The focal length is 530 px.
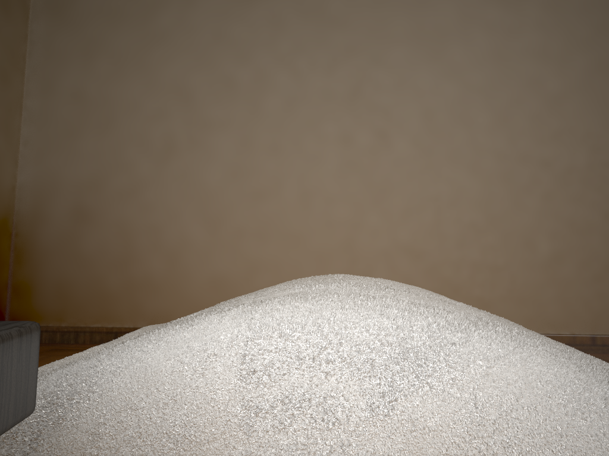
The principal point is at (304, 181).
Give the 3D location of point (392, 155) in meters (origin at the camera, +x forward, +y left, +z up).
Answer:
(3.12, -0.52, 0.15)

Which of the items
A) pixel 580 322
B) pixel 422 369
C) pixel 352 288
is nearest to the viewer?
pixel 422 369

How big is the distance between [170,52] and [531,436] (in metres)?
3.30

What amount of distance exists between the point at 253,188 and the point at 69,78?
55.1 inches

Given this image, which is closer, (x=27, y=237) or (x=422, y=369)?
(x=422, y=369)

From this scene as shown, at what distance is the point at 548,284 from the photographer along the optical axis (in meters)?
2.95

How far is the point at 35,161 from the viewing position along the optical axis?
330 centimetres

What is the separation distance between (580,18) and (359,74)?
1.35 meters

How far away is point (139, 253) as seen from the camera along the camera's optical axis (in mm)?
3170

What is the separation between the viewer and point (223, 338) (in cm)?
38

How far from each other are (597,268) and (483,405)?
119 inches

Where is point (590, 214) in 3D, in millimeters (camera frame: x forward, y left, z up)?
(2976, -1622, -189)

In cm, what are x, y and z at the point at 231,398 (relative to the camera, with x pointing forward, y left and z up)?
(35, 5, -15)

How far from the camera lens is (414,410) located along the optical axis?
1.11 ft

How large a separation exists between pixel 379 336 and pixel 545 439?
0.12 meters

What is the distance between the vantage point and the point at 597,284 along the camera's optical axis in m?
2.92

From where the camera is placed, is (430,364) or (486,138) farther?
(486,138)

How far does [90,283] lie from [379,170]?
1.87 metres

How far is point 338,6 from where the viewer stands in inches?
129

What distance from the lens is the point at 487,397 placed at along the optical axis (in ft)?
1.13

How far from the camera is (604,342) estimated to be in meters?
2.88

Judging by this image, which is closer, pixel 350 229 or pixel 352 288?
pixel 352 288

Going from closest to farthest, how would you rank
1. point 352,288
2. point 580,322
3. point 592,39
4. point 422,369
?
point 422,369, point 352,288, point 580,322, point 592,39
